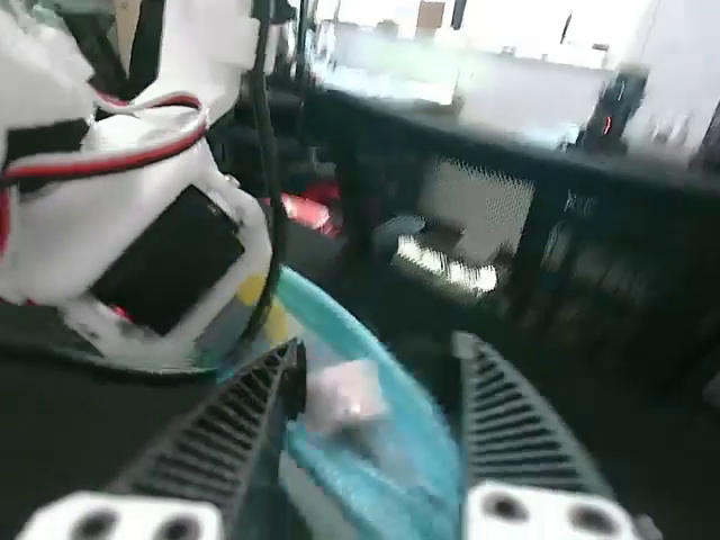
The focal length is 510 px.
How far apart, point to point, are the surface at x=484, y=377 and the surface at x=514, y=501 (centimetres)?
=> 3 cm
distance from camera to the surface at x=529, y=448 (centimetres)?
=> 9 cm
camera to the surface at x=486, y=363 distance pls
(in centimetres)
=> 11 cm
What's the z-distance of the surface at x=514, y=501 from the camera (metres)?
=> 0.08 m
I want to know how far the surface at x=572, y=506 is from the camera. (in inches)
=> 3 in
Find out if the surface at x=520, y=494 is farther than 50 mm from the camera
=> yes
